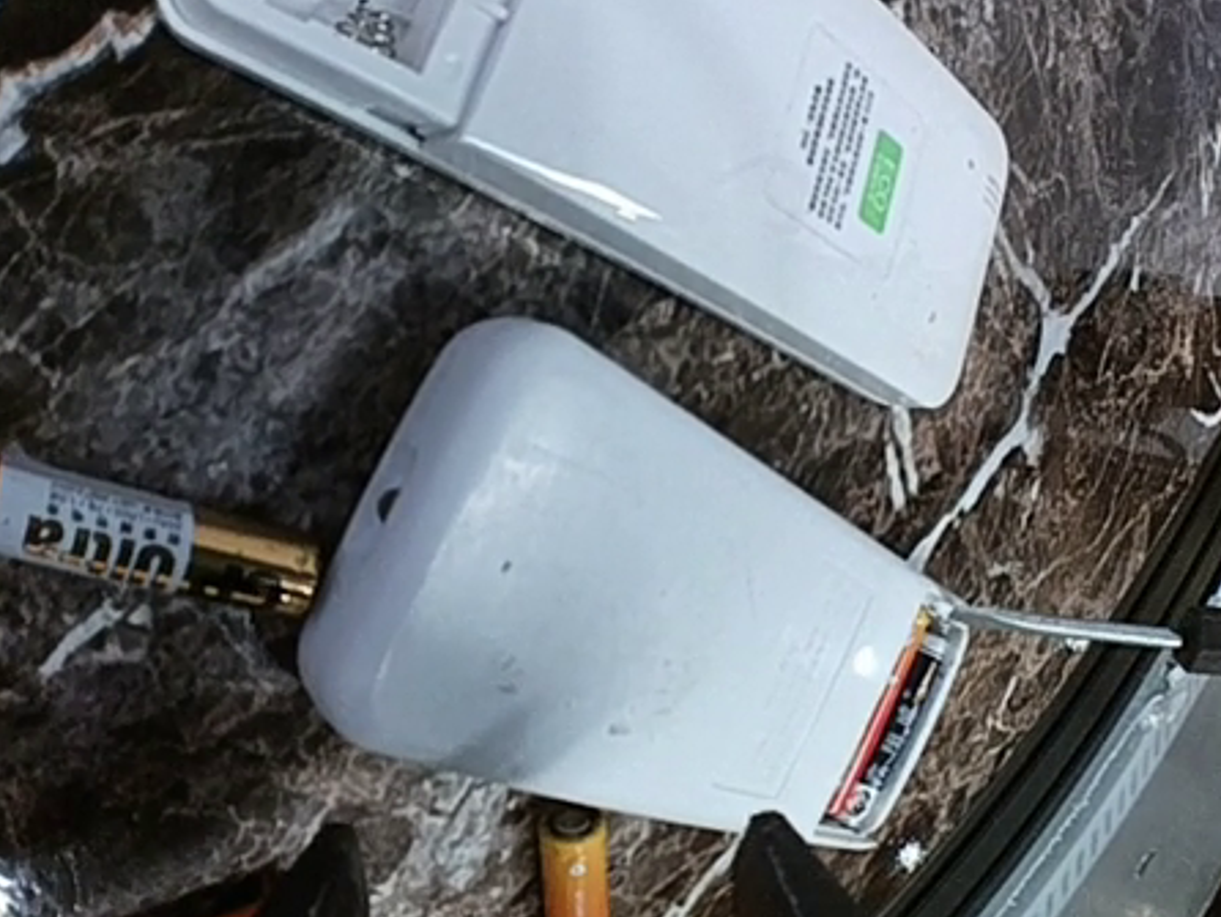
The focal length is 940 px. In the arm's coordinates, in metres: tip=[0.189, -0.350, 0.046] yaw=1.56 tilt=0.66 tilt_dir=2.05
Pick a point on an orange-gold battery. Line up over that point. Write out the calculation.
Orange-gold battery: pixel (570, 833)
Spot straight below the gripper: (475, 795)
Gap right in the picture: about 0.021 m
Gap up in the picture: about -0.020 m
Picture right, in the arm's axes = (cos(yaw), sin(yaw)) = (cos(1.56), sin(1.56)) = (0.011, 1.000)
Picture up, in the arm's axes = (-sin(yaw), cos(yaw)) = (-1.000, 0.011)
Move = gap right * picture right + gap up * picture up = 0.021 * (0.011, 1.000) + (-0.020) * (-1.000, 0.011) = (0.020, 0.021) m
Goal = tip + move = (0.189, -0.350) + (0.020, 0.021) = (0.209, -0.329) m
Distance to move = sqrt(0.020^2 + 0.021^2) = 0.029 m
Lined up already (within 0.02 m)? 0.029 >= 0.02, so no
